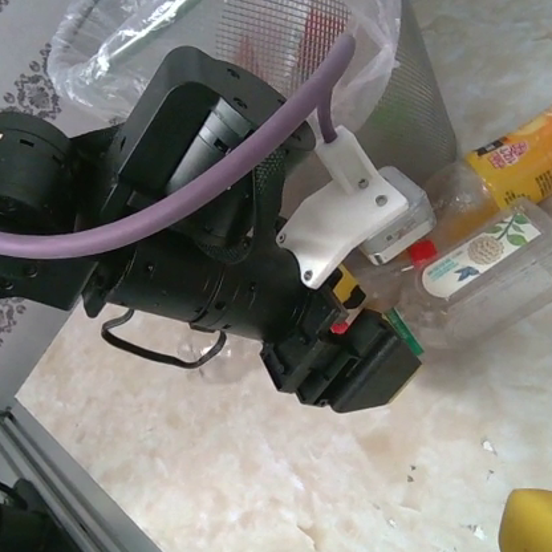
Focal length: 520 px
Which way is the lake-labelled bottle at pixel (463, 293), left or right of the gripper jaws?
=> right
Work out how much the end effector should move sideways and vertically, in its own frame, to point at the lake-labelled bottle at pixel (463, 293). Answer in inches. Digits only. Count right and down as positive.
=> [5.9, 2.6]
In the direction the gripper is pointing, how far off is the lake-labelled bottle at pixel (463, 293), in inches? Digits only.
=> 10.0
